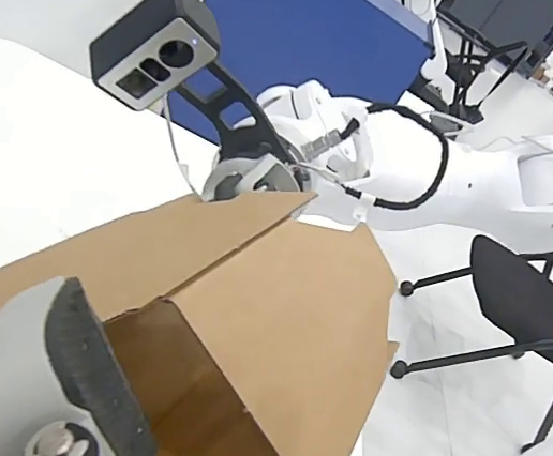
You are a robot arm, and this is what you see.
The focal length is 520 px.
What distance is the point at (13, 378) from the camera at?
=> Around 8.5 centimeters.
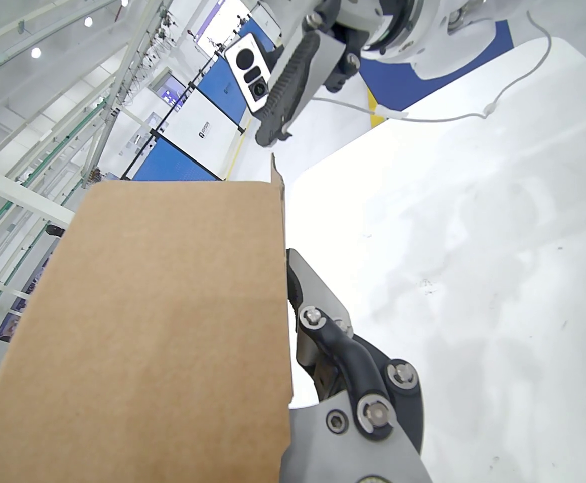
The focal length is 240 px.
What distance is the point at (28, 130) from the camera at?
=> Around 394.7 centimeters.
